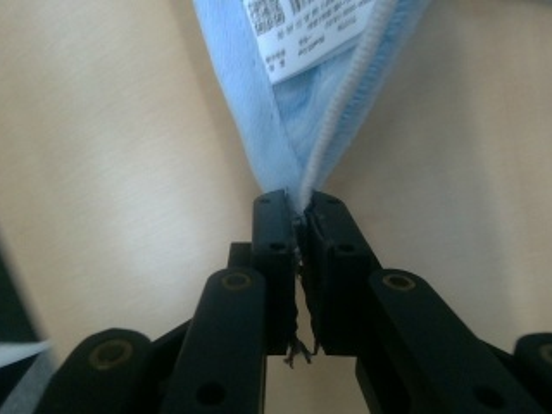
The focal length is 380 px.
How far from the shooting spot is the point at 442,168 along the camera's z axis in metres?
0.134

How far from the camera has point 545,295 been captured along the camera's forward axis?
0.473 ft

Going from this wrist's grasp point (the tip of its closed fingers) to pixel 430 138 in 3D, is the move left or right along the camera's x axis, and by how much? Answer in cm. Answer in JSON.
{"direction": "right", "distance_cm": 5.0}

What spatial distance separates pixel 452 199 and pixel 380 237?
2.9 cm

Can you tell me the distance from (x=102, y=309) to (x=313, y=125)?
0.100 metres

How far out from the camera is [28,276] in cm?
13.0

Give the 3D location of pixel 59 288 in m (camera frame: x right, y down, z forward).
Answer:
(-0.079, 0.030, 0.132)

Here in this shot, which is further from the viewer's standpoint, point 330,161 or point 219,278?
point 330,161

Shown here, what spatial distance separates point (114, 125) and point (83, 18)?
0.116 feet

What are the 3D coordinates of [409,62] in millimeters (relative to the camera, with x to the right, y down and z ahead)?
(45, -49, 128)

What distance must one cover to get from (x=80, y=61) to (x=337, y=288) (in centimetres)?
11.0

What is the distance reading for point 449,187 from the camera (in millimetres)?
136

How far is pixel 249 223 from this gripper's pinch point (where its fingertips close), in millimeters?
22

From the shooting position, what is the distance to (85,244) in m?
0.130

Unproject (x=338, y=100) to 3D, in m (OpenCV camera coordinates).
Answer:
(0.017, -0.028, 0.100)

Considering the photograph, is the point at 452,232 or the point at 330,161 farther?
the point at 452,232

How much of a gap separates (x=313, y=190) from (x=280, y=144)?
1.6 centimetres

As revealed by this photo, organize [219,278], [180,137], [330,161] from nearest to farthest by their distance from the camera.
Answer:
1. [219,278]
2. [330,161]
3. [180,137]

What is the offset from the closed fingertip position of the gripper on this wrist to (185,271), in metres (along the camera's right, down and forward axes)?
(-0.036, 0.017, 0.020)

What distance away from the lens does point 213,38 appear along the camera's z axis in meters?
0.112

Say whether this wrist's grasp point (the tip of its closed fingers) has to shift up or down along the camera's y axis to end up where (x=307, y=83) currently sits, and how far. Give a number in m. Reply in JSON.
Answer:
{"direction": "up", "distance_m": 0.041}

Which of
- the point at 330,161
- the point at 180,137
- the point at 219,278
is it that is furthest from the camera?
the point at 180,137

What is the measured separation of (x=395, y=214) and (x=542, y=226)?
0.178 ft

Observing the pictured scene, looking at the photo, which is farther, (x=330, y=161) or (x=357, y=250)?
(x=330, y=161)

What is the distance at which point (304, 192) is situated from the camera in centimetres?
10.4

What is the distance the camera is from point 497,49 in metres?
0.129

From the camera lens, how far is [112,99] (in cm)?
12.3
